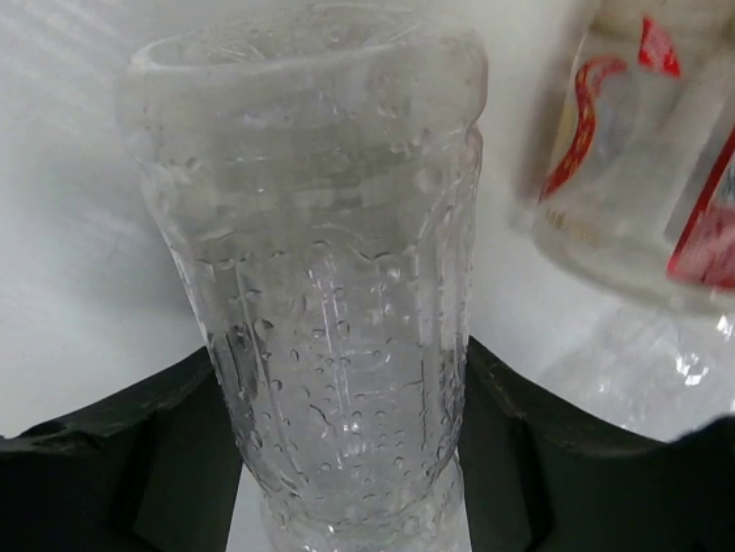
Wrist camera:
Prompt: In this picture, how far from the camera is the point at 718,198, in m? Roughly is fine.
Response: 0.11 metres.

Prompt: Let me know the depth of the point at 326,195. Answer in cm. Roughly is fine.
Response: Somewhere near 9 centimetres.

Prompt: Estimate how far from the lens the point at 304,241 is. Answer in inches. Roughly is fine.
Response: The camera is 4 inches from the point at 304,241.

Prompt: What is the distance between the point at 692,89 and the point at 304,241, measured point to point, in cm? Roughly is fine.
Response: Just about 9 centimetres.

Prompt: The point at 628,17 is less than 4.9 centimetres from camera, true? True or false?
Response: False

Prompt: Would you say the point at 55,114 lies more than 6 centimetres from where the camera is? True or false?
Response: True

